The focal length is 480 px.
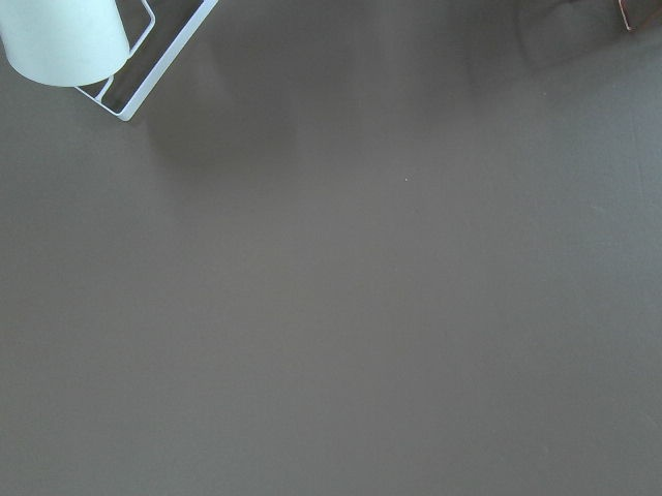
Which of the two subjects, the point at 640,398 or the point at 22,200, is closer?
the point at 640,398

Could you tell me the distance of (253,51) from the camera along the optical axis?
40.0 centimetres

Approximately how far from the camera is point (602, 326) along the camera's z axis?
366 mm

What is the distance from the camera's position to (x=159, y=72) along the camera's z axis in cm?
40.0

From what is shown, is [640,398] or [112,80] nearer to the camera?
[640,398]

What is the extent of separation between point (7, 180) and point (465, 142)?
38.0 cm

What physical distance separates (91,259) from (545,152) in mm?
374

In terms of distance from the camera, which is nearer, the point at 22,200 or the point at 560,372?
the point at 560,372

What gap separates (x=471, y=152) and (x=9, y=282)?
0.39 metres

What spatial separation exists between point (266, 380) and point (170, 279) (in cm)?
11.2

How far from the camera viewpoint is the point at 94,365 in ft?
1.26

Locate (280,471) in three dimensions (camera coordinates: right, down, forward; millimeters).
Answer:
(-39, 170, 369)

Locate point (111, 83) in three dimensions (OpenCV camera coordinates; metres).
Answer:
(-0.182, -0.138, 0.396)

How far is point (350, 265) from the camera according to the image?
0.38 meters

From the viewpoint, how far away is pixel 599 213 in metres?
0.37

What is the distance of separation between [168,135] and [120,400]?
0.711 feet

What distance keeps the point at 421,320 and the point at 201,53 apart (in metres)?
0.28

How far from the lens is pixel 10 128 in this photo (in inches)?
15.95

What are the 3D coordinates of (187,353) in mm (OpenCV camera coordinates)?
(-114, 82, 381)

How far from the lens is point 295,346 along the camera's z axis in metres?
0.38

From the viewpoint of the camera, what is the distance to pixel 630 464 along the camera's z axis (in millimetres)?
357
